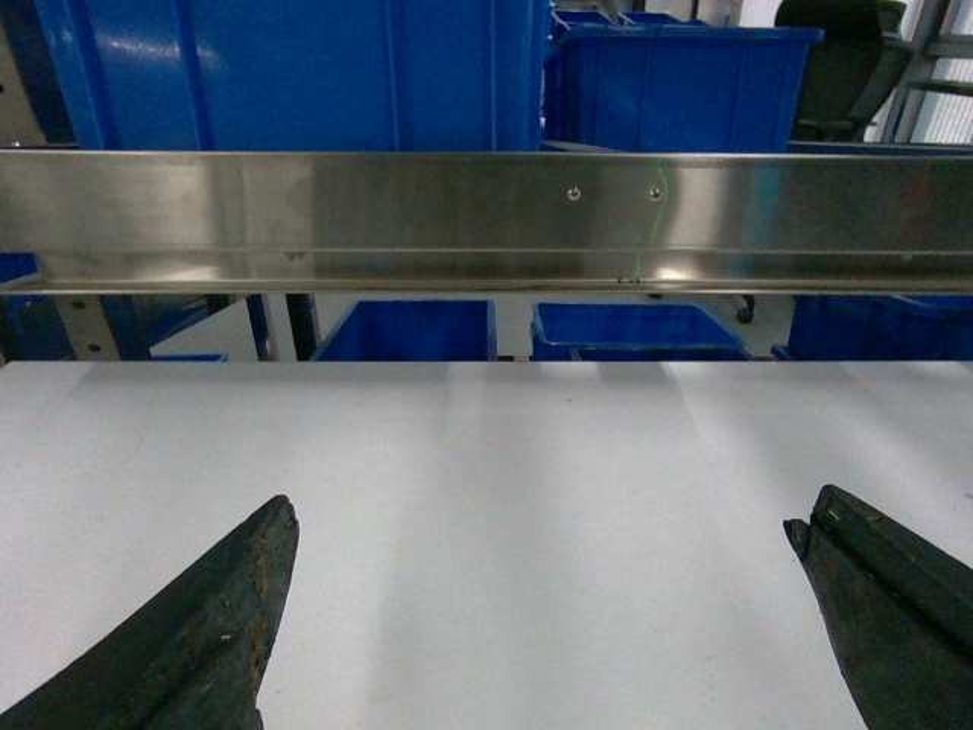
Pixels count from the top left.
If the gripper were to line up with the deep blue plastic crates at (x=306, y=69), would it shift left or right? left
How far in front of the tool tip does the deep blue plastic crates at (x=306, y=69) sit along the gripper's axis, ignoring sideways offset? 36.8 centimetres
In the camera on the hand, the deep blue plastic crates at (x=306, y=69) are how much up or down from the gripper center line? up: 4.3 centimetres
